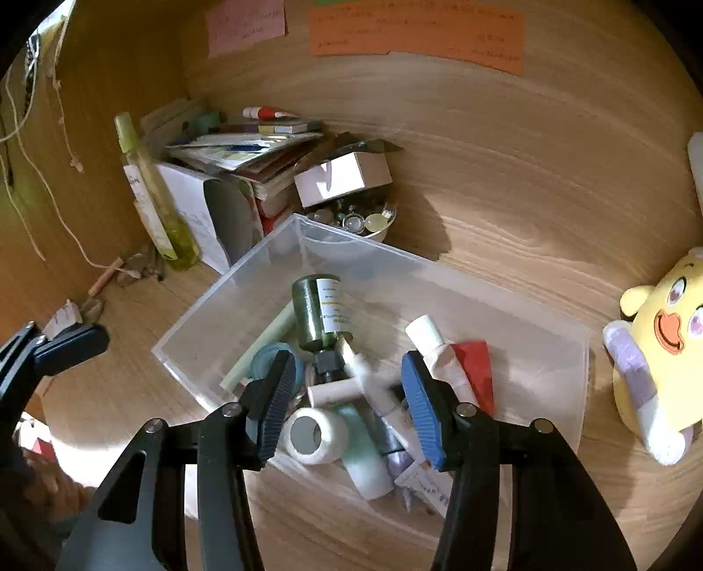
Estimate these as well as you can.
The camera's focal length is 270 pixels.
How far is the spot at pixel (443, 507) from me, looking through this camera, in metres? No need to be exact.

0.12 metres

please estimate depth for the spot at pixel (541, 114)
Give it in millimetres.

145 millimetres

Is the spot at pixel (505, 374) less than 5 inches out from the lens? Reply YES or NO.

NO

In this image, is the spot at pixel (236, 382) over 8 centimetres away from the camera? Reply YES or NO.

YES

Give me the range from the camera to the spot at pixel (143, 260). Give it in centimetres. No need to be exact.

33 centimetres

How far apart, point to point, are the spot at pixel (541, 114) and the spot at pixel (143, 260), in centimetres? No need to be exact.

52 centimetres

